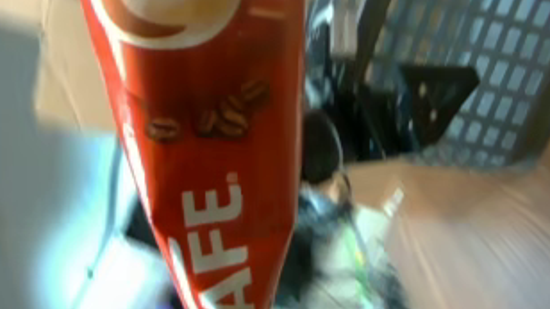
Q1. Tell me if the surface at (170,88) is nearer to the camera than 5 centimeters. Reply YES or NO.
A1. NO

Q2. What is the range offset of the surface at (413,34) behind the surface at (191,167)?
A2. 55.5 centimeters

Q3. Determine whether the surface at (220,200) is located at a distance greater than 13 centimeters from the camera. Reply YES or NO.
A3. NO

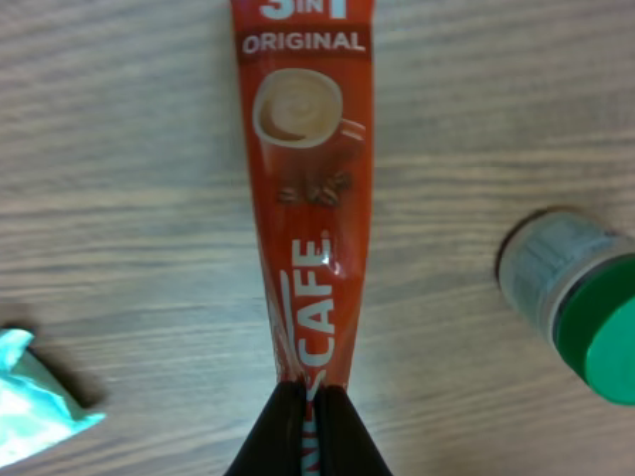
Q4. Tell me if the surface at (135,395) is nearer to the camera than 10 centimeters. Reply YES or NO.
A4. NO

Q5. What is the range offset of the surface at (518,424) behind the surface at (223,123)?
A5. 10.5 centimeters

Q6. Determine whether the surface at (64,116) is located at a distance greater than 10 centimeters from the camera. Reply YES or NO.
A6. YES

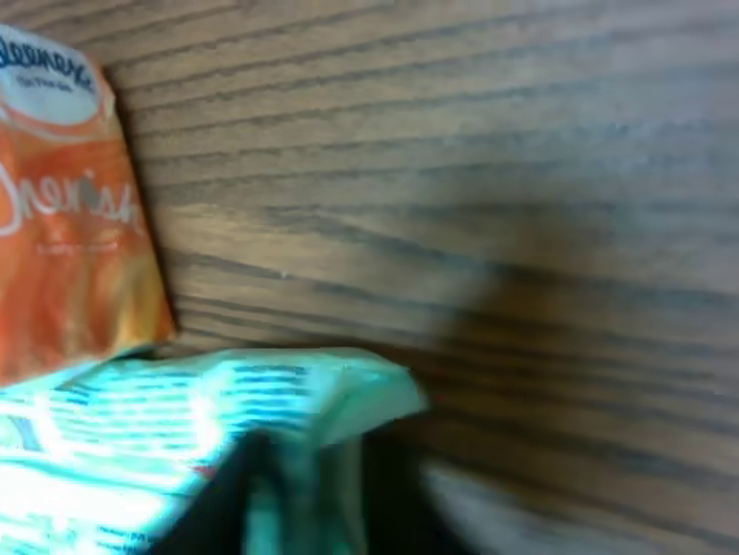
Q7. Tell me if the surface at (242,210) is nearer to the camera than 20 centimeters. Reply YES or NO.
A7. YES

Q8. Determine whether the surface at (441,295) is located at a distance greater than 5.9 centimeters from the camera. Reply YES or NO.
A8. YES

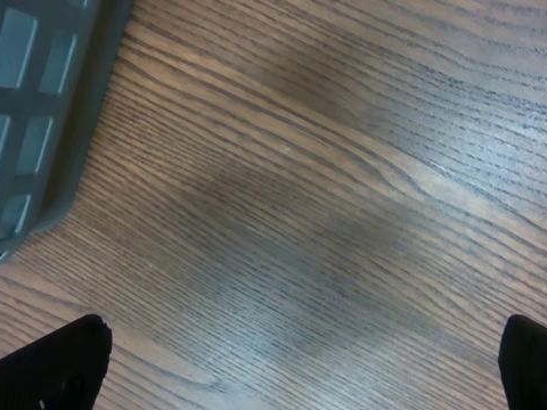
Q9. Tell me if the surface at (31,313) is nearer to the camera than 20 centimeters. Reply YES or NO.
A9. NO

Q10. Determine whether the surface at (212,19) is located at a distance greater than 30 centimeters from the camera. Reply YES or NO.
A10. NO

